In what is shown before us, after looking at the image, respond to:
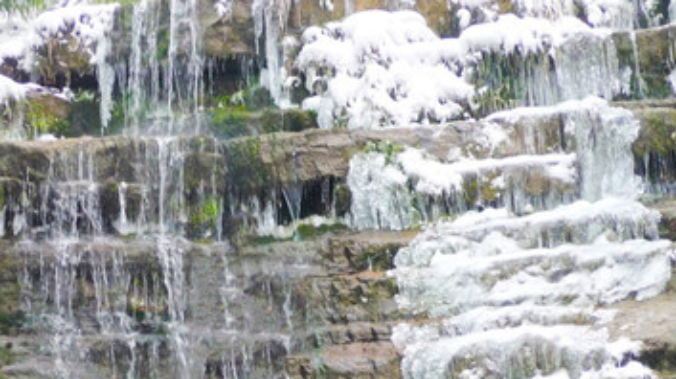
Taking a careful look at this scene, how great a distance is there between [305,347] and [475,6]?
17.1ft

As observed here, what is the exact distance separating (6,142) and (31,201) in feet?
2.06

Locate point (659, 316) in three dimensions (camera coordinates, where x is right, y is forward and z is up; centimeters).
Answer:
(217, 745, -86)

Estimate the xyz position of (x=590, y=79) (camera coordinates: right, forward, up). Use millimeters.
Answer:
(2546, 11256, 1105)

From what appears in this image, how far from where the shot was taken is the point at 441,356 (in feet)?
25.5

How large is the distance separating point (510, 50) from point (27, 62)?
5.20 meters

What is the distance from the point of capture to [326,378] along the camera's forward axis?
8.09 m

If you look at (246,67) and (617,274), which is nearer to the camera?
(617,274)

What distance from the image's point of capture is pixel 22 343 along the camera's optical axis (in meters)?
8.55

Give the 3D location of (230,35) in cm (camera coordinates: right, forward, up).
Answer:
(-116, 1197, 167)

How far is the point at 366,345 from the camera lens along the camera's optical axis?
27.1 ft

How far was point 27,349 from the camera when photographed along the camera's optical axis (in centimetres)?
852

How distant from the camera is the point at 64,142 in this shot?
9.68 m

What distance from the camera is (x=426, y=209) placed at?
9.51 m

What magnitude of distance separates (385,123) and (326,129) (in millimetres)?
1051

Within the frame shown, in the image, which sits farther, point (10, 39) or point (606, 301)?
point (10, 39)

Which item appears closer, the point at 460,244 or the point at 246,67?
the point at 460,244

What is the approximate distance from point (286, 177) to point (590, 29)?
3.84m

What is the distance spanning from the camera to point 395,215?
9487 mm

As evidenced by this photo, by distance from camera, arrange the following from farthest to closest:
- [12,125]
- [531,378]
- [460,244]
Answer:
[12,125] > [460,244] > [531,378]

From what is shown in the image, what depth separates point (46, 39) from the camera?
12.0 metres

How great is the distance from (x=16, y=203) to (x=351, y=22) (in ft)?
14.0

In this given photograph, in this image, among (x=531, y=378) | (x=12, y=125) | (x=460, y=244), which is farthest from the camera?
(x=12, y=125)
